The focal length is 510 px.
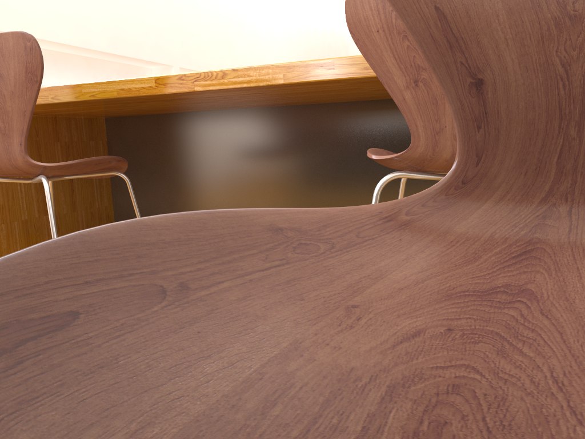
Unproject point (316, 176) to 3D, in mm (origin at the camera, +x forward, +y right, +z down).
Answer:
(1969, 92, -168)

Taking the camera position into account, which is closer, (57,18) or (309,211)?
(309,211)

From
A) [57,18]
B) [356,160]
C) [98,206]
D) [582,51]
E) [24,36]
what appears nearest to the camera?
[582,51]

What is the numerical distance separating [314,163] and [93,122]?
1.02 m

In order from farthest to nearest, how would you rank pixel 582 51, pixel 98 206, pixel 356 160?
1. pixel 98 206
2. pixel 356 160
3. pixel 582 51

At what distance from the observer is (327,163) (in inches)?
76.5

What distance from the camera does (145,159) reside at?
7.37ft

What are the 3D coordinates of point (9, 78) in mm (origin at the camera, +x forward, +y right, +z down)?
(1167, -651, -326)

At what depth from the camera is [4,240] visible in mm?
1831

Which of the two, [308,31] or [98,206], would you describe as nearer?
[98,206]

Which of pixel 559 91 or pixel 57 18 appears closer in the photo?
pixel 559 91

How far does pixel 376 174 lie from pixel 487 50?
165 cm

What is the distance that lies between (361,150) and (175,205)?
866 millimetres

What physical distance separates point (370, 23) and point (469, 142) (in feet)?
2.08

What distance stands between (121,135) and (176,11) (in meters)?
2.31

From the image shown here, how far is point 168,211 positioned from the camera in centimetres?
224

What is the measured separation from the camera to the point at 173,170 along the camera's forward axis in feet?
7.22

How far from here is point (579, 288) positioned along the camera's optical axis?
0.19m

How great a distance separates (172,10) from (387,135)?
2957 mm

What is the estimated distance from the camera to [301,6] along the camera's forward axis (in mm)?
6820

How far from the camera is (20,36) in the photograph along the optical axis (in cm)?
113

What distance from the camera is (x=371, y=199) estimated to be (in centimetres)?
190

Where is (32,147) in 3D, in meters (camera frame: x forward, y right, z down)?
(1.93, -0.99, -0.28)
